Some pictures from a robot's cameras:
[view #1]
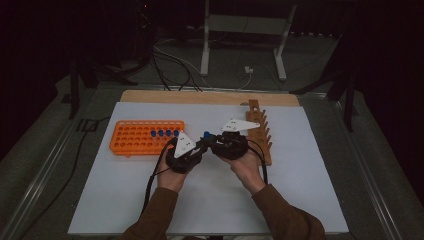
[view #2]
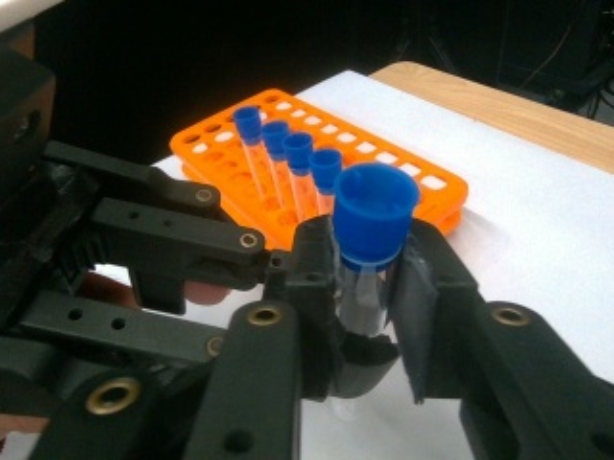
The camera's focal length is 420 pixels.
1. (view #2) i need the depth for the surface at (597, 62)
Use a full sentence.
The estimated depth of the surface at (597, 62) from the camera is 141.5cm.
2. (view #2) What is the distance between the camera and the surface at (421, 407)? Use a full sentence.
The camera is separated from the surface at (421, 407) by 22.3cm.
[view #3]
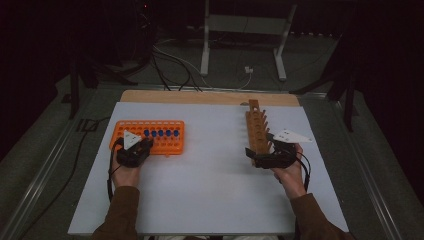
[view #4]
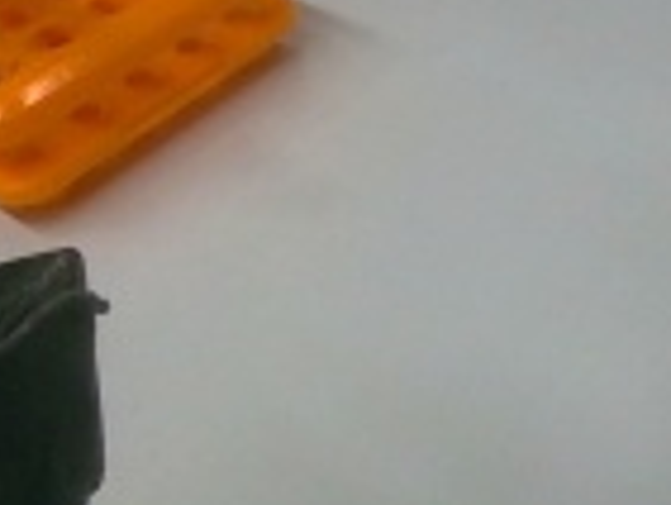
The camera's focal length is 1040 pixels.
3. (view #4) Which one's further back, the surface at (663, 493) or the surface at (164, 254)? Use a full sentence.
Between the surface at (663, 493) and the surface at (164, 254), the one lying at greater depth is the surface at (164, 254).
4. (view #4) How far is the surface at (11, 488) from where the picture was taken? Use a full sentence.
The depth of the surface at (11, 488) is 7.7cm.
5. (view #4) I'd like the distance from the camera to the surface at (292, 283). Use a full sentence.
The estimated depth of the surface at (292, 283) from the camera is 29.9cm.
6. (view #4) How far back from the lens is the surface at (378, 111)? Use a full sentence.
The surface at (378, 111) sits 35.1cm from the camera.
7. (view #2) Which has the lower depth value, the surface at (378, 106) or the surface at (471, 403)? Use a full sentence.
In the depth comparison of the surface at (378, 106) and the surface at (471, 403), the closer one is the surface at (471, 403).
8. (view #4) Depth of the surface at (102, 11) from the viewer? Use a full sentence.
Along the camera's viewing axis, the surface at (102, 11) is 33.7cm out.
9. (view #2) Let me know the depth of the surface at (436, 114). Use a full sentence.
Seen from the camera, the surface at (436, 114) lies at a depth of 43.0cm.
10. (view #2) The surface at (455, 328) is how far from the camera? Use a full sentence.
The distance from the camera to the surface at (455, 328) is 8.8cm.
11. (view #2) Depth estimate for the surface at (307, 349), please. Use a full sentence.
The distance from the camera to the surface at (307, 349) is 9.7cm.
